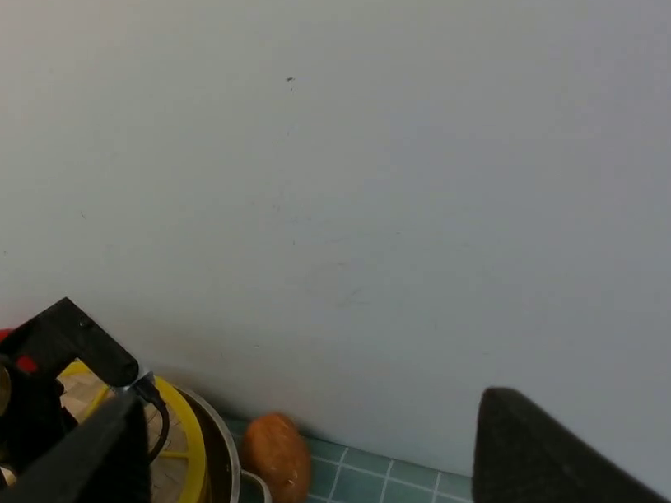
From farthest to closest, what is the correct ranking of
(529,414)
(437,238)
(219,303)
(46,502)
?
(219,303), (437,238), (529,414), (46,502)

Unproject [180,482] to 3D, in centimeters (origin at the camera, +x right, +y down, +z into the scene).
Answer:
(-13.0, 19.3, 62.0)

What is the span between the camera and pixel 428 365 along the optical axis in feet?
2.205

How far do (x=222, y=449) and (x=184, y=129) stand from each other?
0.296m

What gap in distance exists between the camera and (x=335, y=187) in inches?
23.04

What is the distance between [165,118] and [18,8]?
5.41 inches

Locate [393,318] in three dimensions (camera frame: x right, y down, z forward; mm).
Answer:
(50, 58, 649)

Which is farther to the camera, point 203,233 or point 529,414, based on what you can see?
point 203,233

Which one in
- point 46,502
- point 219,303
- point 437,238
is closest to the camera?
point 46,502

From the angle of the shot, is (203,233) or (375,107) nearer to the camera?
(375,107)

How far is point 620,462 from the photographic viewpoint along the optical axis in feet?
2.217

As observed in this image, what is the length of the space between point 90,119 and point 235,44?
0.155 meters

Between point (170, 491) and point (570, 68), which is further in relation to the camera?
point (170, 491)

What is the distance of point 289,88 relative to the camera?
54.5cm

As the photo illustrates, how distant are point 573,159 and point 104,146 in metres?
0.371

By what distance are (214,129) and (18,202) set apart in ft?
0.773

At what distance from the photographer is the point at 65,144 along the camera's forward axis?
63.2cm

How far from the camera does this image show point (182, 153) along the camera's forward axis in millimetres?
606

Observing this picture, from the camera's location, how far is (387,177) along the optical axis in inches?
22.34

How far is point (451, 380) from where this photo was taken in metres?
0.674

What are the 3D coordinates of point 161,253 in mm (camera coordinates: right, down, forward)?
(-160, 2, 679)

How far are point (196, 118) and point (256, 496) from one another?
0.368 m

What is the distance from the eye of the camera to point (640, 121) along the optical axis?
0.492 meters
